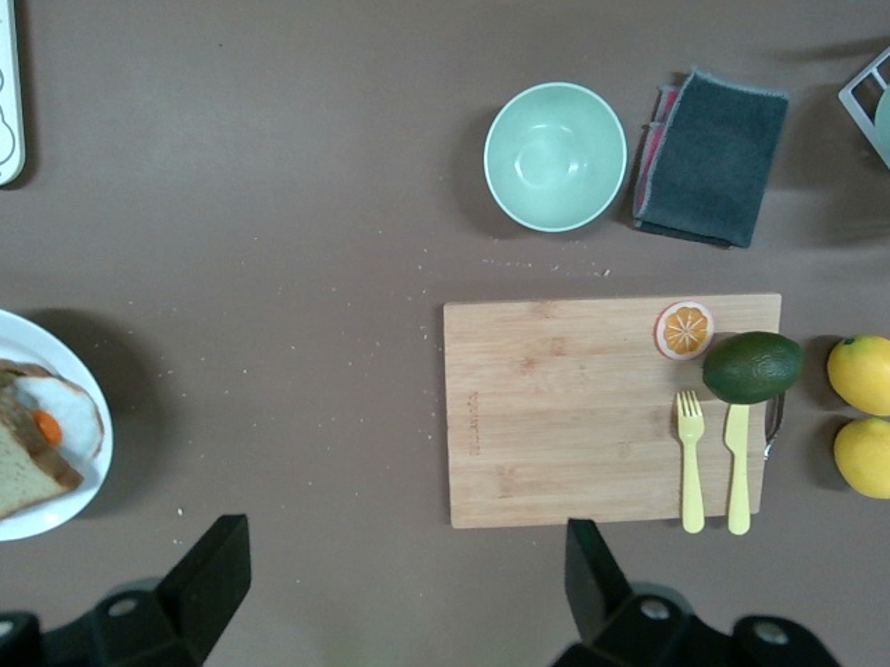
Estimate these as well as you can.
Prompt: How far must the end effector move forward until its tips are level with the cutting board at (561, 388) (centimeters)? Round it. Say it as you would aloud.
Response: Thirty-six centimetres.

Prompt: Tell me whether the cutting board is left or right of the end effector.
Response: Right.

